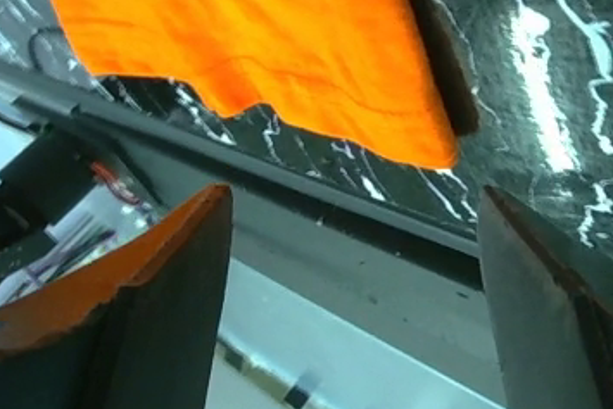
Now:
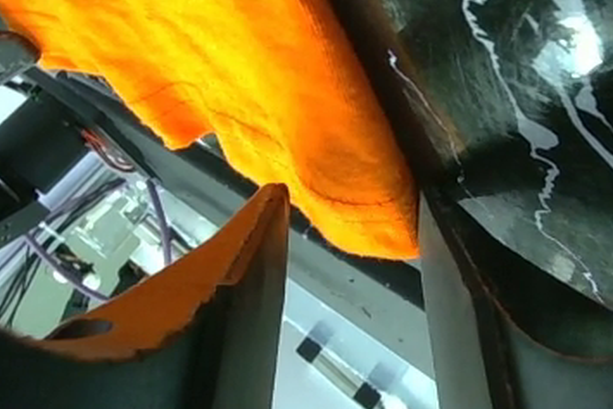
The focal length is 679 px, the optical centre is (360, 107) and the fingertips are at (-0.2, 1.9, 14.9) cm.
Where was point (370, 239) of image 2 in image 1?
[411, 146]
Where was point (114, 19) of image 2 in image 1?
[190, 0]
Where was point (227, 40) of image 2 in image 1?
[295, 0]
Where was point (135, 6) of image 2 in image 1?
out of view
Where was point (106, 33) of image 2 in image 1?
[181, 12]
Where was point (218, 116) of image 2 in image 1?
[276, 74]
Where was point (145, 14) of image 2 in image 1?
out of view
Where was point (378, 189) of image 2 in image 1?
[419, 99]
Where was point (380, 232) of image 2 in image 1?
[419, 140]
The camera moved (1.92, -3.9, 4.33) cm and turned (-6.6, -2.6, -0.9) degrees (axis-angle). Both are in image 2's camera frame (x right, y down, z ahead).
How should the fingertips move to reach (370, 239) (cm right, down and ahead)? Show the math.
Same point in image 1: (411, 146)
Lens distortion: small
Without the rotation = (411, 146) rotated by (6.6, 2.6, 0.9) degrees = (442, 69)
Parallax in y = 69 − 239 = -170 px
Pixels from centre = 69 − 107 = -38 px
Depth = (focal length × move down − pixels from centre × move ahead) / parallax = (679 × (-3.9) − (-38) × 4.33) / (-170) = (-2648.1 − (-164.54)) / (-170) = -2483.56 / (-170) = 14.6 cm
Right of the camera = (x − centre x) × depth / focal length = (370 − 360) × 14.6 / 679 = 0.2 cm
Down from the camera = (y − centre y) × depth / focal length = (239 − 107) × 14.6 / 679 = 2.8 cm
From the fingertips = (right, down, depth) − fingertips = (0.2, 2.8, 14.6) − (-0.2, 1.9, 14.9) = (0.4, 0.9, -0.3) cm
Between the fingers? yes
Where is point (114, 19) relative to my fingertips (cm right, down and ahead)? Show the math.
Same point in image 1: (190, 0)
Lens distortion: small
Without the rotation = (190, 0) rotated by (6.6, 2.6, 0.9) degrees = (221, -83)
Parallax in x = 221 − 114 = 107 px
Pixels from centre = 221 − 360 = -139 px
Depth = (focal length × move right − pixels from centre × move ahead) / parallax = (679 × 1.92 − (-139) × 4.33) / 107 = (1303.68 − (-601.87)) / 107 = 1905.55 / 107 = 17.8 cm
Right of the camera = (x − centre x) × depth / focal length = (114 − 360) × 17.8 / 679 = -6.4 cm
Down from the camera = (y − centre y) × depth / focal length = (19 − 107) × 17.8 / 679 = -2.3 cm
From the fingertips = (right, down, depth) − fingertips = (-6.4, -2.3, 17.8) − (-0.2, 1.9, 14.9) = (-6.2, -4.2, 2.9) cm
Between the fingers? no
